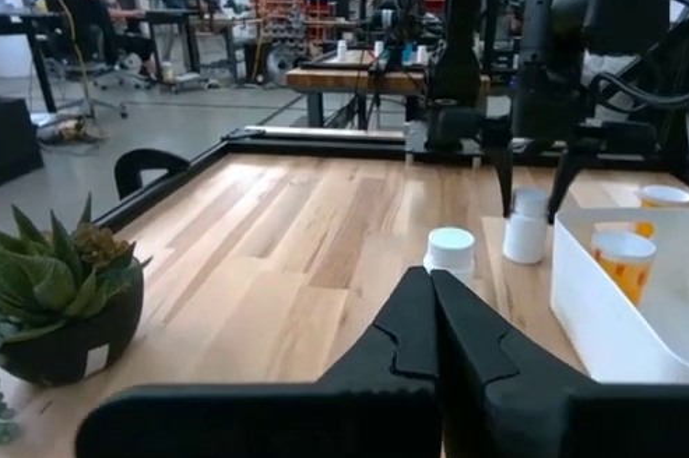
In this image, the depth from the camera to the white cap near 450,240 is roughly 0.35 m.
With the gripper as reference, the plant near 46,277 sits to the left.
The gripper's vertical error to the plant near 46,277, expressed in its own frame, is 0.06 m down.
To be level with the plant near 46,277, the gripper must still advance 0.13 m.
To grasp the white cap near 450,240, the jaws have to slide right.
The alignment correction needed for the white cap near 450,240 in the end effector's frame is 0.03 m right and 0.08 m down.
